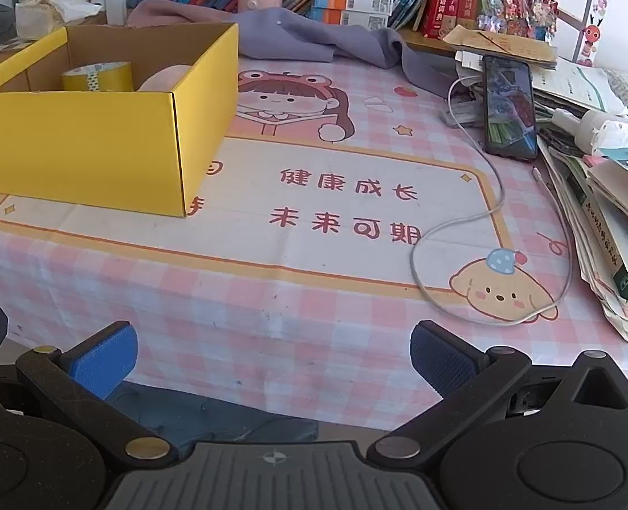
Query: From where this photo was taken, how far away is the spot at pixel column 522, row 275? In inches, please.
Result: 14.0 inches.
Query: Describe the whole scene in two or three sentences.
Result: A table is covered with a pink and white checked cloth printed with cartoon characters and Chinese writing. An open yellow box holding a roll of tape sits on the left, while a phone, a pale cable and stacks of papers are on the right. Books and a crumpled greyish-purple cloth are at the back, and a black gripper with blue pads is in the foreground.
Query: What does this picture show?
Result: It shows a black two-fingered gripper in front of a table with a yellow box, a phone, a cable, papers and books on a cartoon-print cloth.
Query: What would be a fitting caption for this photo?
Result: A robot gripper faces a cluttered table covered with a pink checked cartoon tablecloth.
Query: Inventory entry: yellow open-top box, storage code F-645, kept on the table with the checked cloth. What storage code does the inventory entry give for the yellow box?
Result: The storage code given for the yellow box is F-645.
